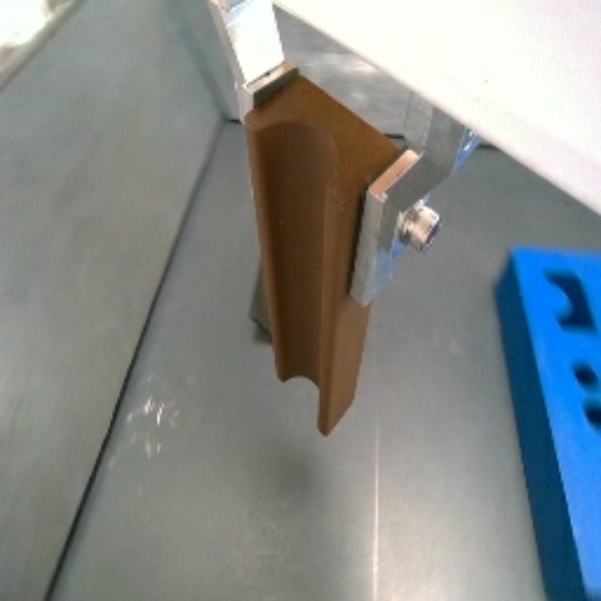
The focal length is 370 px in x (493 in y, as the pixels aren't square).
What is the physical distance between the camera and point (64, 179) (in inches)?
14.80

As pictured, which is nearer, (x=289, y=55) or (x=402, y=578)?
(x=402, y=578)

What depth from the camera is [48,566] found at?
285 millimetres

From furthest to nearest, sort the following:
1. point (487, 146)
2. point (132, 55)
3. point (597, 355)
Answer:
point (487, 146), point (132, 55), point (597, 355)

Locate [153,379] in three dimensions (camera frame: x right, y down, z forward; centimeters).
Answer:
(-14.2, 5.8, 37.3)

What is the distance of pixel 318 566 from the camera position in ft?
0.949

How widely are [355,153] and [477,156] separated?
1.554 ft

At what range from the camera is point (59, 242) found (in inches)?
13.99

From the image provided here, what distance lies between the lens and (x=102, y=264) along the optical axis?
1.239 ft

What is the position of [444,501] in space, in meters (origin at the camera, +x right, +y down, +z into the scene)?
(0.127, 0.125, 0.307)

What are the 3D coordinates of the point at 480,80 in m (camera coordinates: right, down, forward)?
(0.035, -0.031, 0.068)

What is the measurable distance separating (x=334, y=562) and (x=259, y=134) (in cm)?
26.0

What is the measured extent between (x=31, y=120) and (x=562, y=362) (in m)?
0.527

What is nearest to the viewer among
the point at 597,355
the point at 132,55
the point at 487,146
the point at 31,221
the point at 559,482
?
the point at 559,482

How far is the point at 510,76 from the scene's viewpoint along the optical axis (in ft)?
0.212

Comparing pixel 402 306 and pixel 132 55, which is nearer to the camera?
pixel 402 306

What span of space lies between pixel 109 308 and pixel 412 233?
344 millimetres

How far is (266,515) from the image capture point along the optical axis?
0.309 m

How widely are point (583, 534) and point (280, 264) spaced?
251 mm

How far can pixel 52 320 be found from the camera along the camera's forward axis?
0.333 metres

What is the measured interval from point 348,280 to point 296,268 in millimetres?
51

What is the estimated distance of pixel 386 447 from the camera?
330 mm

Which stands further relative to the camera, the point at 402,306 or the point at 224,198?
the point at 224,198
